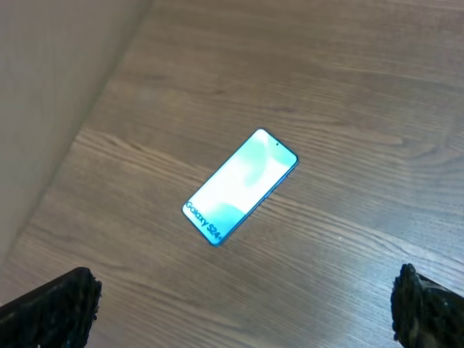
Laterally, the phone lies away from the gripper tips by 3.4 centimeters left.
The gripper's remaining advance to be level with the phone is 28.4 centimeters.
